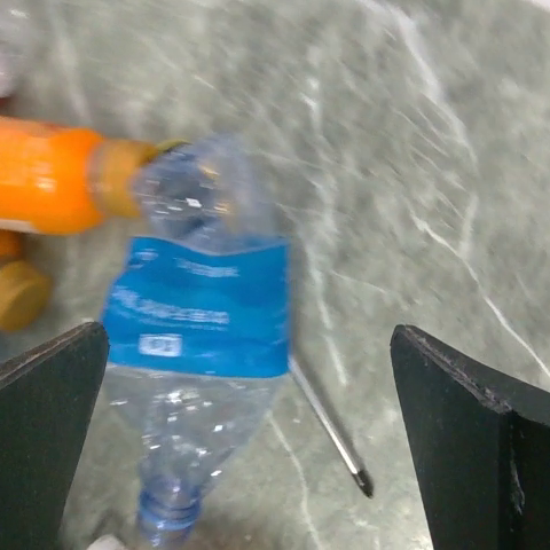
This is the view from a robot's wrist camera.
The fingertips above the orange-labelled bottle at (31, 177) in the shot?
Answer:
Nope
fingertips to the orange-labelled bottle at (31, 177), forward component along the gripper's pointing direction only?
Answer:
4.2 in
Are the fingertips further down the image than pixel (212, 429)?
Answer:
Nope
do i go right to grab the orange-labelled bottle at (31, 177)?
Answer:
Nope
